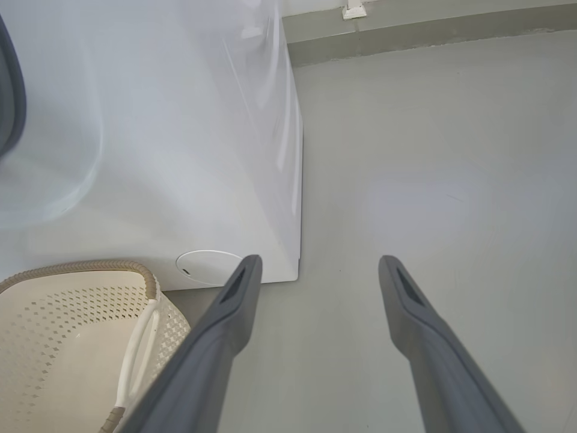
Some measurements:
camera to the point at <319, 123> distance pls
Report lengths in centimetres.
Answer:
69
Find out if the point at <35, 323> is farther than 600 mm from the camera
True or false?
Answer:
false
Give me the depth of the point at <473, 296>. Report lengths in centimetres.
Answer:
37
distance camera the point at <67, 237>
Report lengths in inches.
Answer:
14
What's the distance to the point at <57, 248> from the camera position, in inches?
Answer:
15
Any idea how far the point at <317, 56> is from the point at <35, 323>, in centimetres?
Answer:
88
